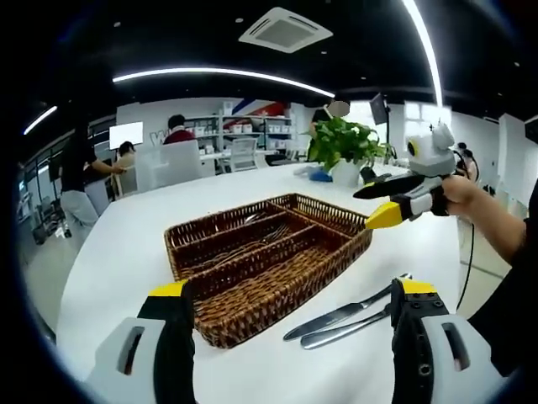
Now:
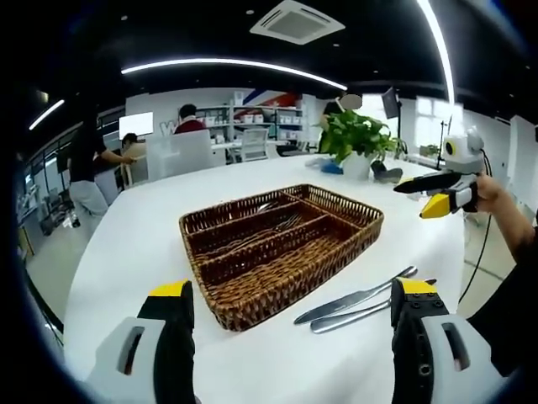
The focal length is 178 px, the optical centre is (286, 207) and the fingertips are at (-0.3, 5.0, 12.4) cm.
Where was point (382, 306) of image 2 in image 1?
[377, 317]
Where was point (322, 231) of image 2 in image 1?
[310, 241]
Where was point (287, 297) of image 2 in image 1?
[274, 313]
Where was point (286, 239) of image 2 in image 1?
[273, 251]
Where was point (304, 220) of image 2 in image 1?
[292, 230]
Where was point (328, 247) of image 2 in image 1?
[317, 258]
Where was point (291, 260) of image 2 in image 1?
[279, 273]
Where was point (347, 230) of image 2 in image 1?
[336, 240]
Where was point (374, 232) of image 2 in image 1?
[365, 241]
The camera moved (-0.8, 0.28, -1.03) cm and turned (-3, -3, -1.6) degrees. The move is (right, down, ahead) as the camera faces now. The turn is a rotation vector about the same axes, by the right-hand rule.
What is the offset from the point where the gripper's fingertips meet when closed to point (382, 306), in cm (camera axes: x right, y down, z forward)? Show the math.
Same point in image 1: (377, 317)
Lens distortion: too large to triangulate
Depth: about 18.7 cm
Right of the camera: about 13.0 cm
Down from the camera: about 13.4 cm
From the fingertips = (right, down, depth) - fingertips = (13.0, 13.4, 18.7) - (-0.3, 5.0, 12.4) = (13.3, 8.4, 6.3) cm
Between the fingers? no
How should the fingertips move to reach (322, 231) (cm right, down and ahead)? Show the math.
Same point in image 1: (310, 241)
Lens distortion: small
Without the rotation = (310, 241) rotated by (3, 3, 1.6) degrees = (318, 232)
Shift in x = 318 - 322 = -4 px, too small to triangulate
Depth: about 33.5 cm
Right of the camera: about 7.0 cm
Down from the camera: about 4.6 cm
From the fingertips = (right, down, depth) - fingertips = (7.0, 4.6, 33.5) - (-0.3, 5.0, 12.4) = (7.3, -0.4, 21.1) cm
Between the fingers? no
